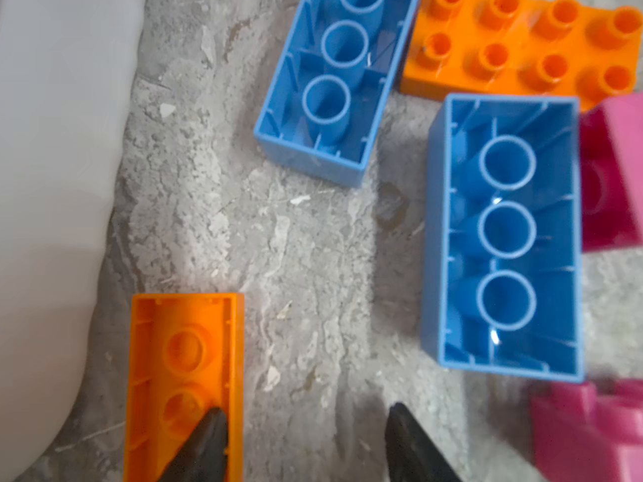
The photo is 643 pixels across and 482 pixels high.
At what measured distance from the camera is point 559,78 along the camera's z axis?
0.095 m

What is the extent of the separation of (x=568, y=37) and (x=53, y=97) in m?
0.141

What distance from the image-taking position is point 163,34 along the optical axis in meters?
0.121

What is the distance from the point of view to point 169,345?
0.097m

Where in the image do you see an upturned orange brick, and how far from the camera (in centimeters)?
[182, 369], 9.6 centimeters

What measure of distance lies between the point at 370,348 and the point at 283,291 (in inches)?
1.25

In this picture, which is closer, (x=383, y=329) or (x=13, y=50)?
(x=13, y=50)

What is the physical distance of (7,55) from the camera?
2.46 inches

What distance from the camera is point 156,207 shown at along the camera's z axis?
11.4 cm

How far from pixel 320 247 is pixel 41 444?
0.316ft

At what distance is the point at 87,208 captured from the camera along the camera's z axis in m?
0.096

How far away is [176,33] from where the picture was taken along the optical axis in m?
0.121

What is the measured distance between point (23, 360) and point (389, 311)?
97mm

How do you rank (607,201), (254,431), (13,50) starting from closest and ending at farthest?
1. (13,50)
2. (607,201)
3. (254,431)

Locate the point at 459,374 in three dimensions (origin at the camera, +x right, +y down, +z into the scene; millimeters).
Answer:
(41, 37, 102)

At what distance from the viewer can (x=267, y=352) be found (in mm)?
107

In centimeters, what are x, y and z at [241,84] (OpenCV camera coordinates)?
(-2.9, -5.2, 11.7)

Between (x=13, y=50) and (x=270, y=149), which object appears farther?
(x=270, y=149)
